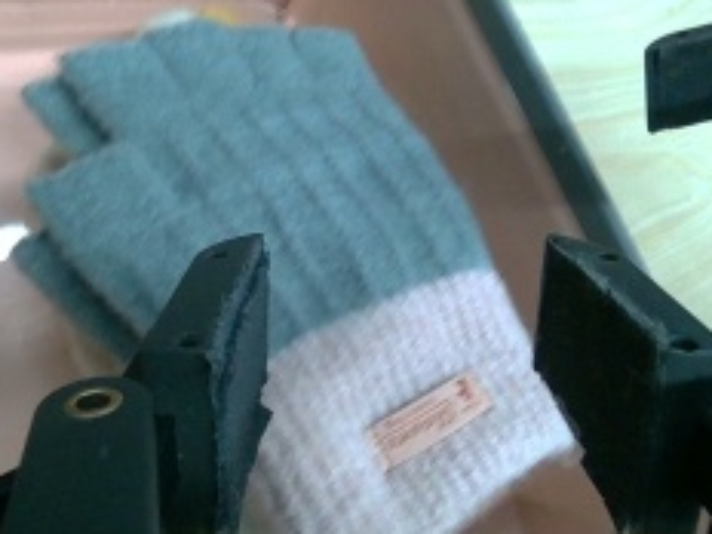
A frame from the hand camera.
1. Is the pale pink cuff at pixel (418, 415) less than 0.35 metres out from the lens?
Yes.
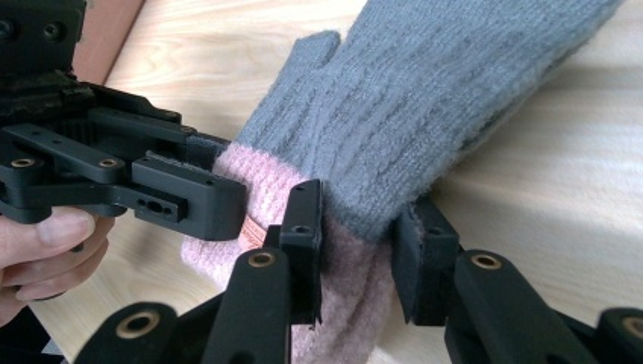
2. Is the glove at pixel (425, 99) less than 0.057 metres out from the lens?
No.
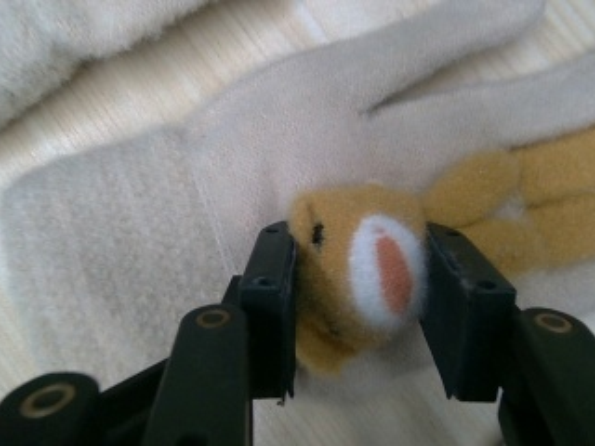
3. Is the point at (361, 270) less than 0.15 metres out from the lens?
Yes.
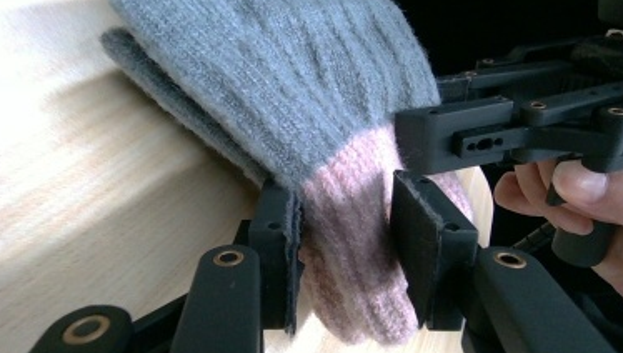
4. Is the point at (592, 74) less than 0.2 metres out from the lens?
Yes.
